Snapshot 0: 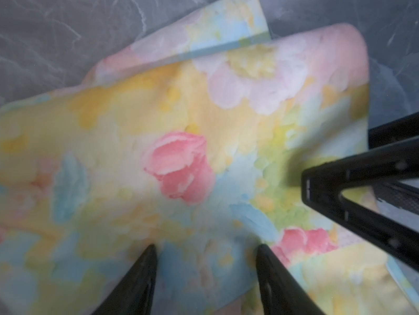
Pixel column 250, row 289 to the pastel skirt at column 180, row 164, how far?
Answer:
approx 2.9 inches
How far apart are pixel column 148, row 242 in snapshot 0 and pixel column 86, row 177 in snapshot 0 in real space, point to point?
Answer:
Straight line: 1.7 inches.
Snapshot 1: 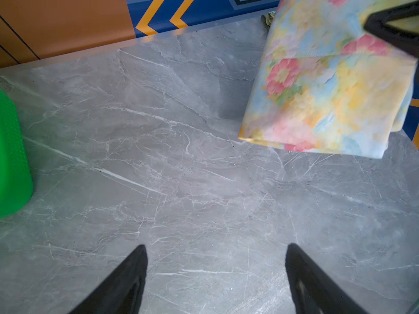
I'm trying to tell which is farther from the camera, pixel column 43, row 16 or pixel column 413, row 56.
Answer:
My answer is pixel column 43, row 16.
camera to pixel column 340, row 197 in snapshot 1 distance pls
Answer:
Pixel column 340, row 197 in snapshot 1 sits about 14.2 inches away.
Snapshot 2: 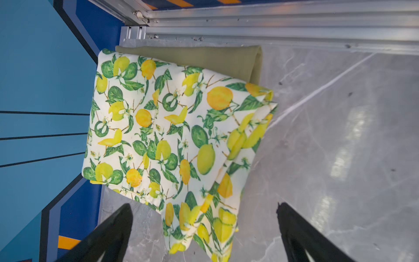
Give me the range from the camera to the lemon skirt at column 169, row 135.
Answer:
It's roughly 6.6 inches from the lens.
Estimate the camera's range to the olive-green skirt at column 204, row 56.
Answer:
Its depth is about 6.7 inches.
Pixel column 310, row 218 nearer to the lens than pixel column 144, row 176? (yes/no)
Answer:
Yes
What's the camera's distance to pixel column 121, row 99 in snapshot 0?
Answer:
About 3.3 inches from the camera.
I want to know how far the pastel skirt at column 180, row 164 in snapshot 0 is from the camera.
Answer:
That's 3.4 inches.
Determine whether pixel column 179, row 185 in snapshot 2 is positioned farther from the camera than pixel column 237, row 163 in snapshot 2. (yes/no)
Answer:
Yes
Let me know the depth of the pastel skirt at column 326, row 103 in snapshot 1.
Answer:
7.8 inches, roughly.
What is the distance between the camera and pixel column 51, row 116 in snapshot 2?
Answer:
Close to 9.4 inches.
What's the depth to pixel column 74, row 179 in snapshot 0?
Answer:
The camera is 3.3 inches from pixel column 74, row 179 in snapshot 0.
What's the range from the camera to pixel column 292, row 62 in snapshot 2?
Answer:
Depth: 5.9 inches.
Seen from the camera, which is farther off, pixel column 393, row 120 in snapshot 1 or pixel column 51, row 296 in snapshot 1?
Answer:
The more distant is pixel column 51, row 296 in snapshot 1.
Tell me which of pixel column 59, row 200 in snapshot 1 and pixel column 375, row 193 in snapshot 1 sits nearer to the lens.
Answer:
Pixel column 59, row 200 in snapshot 1 is closer.
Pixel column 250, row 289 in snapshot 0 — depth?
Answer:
Roughly 3.8 inches from the viewpoint.
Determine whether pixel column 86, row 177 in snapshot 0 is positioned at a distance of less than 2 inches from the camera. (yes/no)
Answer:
No
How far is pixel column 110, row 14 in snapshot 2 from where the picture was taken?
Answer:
The depth is 10.7 inches.
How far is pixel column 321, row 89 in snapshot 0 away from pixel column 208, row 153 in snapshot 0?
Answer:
Straight line: 2.5 inches.
